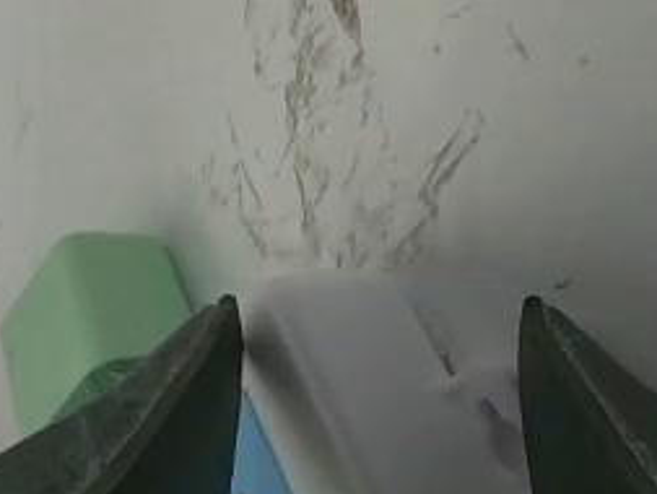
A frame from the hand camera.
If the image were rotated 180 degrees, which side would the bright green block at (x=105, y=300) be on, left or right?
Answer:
right
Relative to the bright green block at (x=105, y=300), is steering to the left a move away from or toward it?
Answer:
toward
